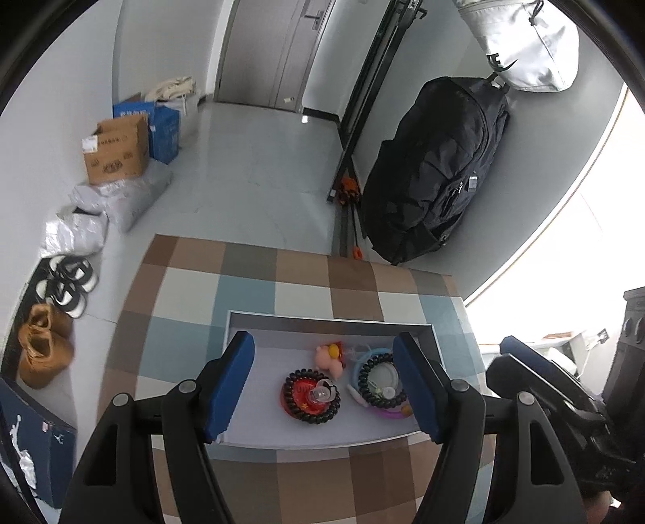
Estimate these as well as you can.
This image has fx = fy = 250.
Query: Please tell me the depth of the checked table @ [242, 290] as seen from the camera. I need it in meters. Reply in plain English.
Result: Roughly 0.256 metres.
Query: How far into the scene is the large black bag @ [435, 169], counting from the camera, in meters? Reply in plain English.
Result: Roughly 0.386 metres from the viewpoint.
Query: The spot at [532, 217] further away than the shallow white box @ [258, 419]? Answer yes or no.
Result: Yes
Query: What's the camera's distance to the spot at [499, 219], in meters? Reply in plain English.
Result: Roughly 0.374 metres from the viewpoint.
